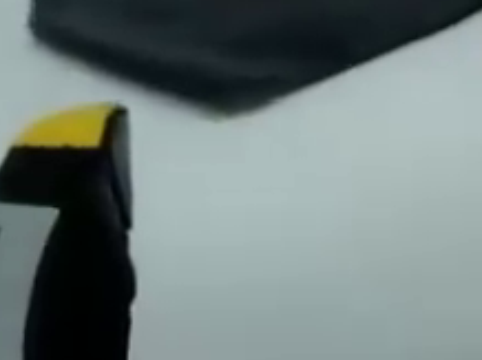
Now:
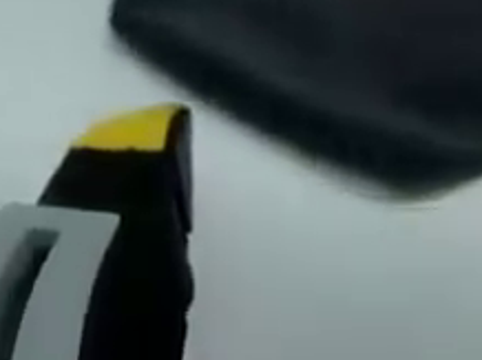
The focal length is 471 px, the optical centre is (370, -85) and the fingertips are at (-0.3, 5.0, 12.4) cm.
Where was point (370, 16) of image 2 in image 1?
out of view
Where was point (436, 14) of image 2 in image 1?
out of view
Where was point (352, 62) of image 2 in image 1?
[194, 28]
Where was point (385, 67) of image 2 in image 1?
[220, 31]
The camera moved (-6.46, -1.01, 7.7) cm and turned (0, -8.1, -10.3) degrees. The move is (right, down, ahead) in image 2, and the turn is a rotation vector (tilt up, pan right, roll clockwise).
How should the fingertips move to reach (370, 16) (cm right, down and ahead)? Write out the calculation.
Match in image 1: out of view, so can't triangulate
Depth ≈ 19.2 cm
Right of the camera = (x − centre x) × depth ÷ focal length = (370 − 370) × 19.2 ÷ 471 = 0.0 cm
Down from the camera = (y − centre y) × depth ÷ focal length = (16 − (-85)) × 19.2 ÷ 471 = 4.1 cm
Offset = (right, down, depth) − fingertips = (0.0, 4.1, 19.2) − (-0.3, 5.0, 12.4) = (0.3, -0.9, 6.8) cm
If I closed now, would that point be between the fingertips? no
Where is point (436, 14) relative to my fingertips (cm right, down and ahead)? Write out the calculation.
Match in image 1: out of view, so can't triangulate
Depth ≈ 19.8 cm
Right of the camera = (x − centre x) × depth ÷ focal length = (436 − 370) × 19.8 ÷ 471 = 2.8 cm
Down from the camera = (y − centre y) × depth ÷ focal length = (14 − (-85)) × 19.8 ÷ 471 = 4.2 cm
Offset = (right, down, depth) − fingertips = (2.8, 4.2, 19.8) − (-0.3, 5.0, 12.4) = (3.1, -0.8, 7.4) cm
If I closed now, would that point be between the fingertips? no
